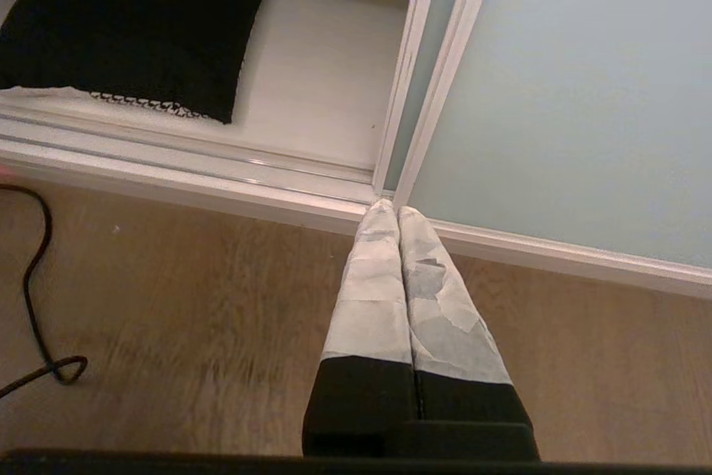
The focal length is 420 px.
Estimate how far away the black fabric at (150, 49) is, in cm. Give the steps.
Real span: about 40.4 cm
Opposite edges: (0, 29), (241, 61)
Apparent span = sqrt((241 - 0)^2 + (61 - 29)^2) = 243 px
Depth = focal length * real span / apparent span = 420 * 40.4 / 243 = 69.8 cm
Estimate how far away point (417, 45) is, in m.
0.449
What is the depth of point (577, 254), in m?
0.750
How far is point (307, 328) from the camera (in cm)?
71.2
